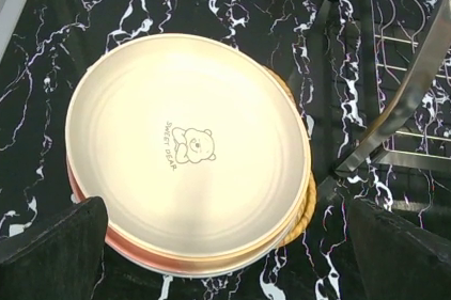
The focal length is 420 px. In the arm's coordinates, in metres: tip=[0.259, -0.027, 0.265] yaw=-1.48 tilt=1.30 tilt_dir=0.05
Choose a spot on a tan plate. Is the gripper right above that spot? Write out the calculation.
Tan plate: at (187, 138)
Where the gripper would land: (191, 291)
Offset right in the picture ≈ -0.013 m
Offset up in the picture ≈ 0.118 m
Picture right, in the arm's axes = (cos(yaw), sin(yaw)) = (cos(-1.48), sin(-1.48)) = (0.091, -0.996)
Picture up, in the arm's axes = (-sin(yaw), cos(yaw)) = (0.996, 0.091)
Move = offset right · picture right + offset up · picture up = -0.013 · (0.091, -0.996) + 0.118 · (0.996, 0.091) = (0.116, 0.024) m
Goal = tip + move = (0.259, -0.027) + (0.116, 0.024) = (0.375, -0.003) m
Distance to move = √(0.116² + 0.024²) = 0.118 m
Lined up (within 0.02 m)? 0.118 ≥ 0.02, so no
